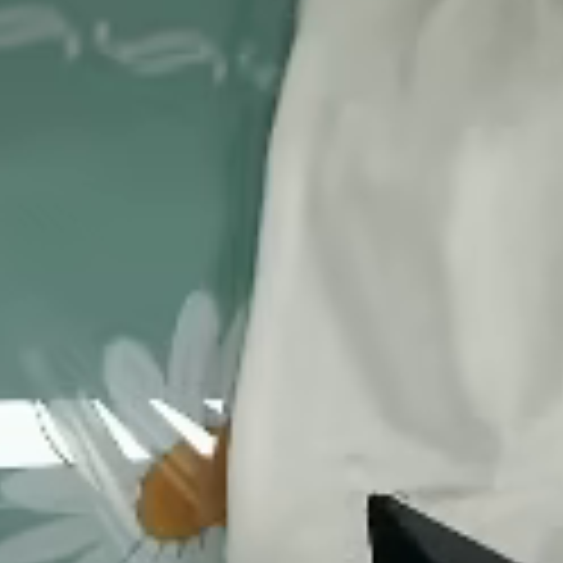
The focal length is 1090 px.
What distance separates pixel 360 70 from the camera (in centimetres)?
27.0

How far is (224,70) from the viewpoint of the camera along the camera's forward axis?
24.5 cm

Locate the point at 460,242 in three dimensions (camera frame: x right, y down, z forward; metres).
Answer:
(0.051, -0.011, 0.321)

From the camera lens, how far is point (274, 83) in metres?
0.256

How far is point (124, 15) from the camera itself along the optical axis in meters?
0.225

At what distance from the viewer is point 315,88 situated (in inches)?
10.38

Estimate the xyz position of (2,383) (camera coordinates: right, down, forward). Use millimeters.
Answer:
(-63, 23, 241)

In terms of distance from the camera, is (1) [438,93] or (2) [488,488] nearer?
(1) [438,93]

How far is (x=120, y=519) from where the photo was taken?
0.283 meters

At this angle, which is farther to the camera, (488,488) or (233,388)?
(488,488)

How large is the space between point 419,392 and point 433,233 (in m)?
0.056

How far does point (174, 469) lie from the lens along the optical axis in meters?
0.288

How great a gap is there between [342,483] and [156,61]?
158 millimetres

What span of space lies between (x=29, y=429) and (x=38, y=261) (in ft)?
0.141

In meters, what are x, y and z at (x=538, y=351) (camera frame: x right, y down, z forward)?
(0.085, 0.024, 0.372)

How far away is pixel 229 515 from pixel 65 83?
0.142 meters

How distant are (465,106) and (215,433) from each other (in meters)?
0.109

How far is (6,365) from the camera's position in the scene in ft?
0.787

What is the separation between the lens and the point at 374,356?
1.050 feet

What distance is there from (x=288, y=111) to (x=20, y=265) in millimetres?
74

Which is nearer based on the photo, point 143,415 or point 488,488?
point 143,415
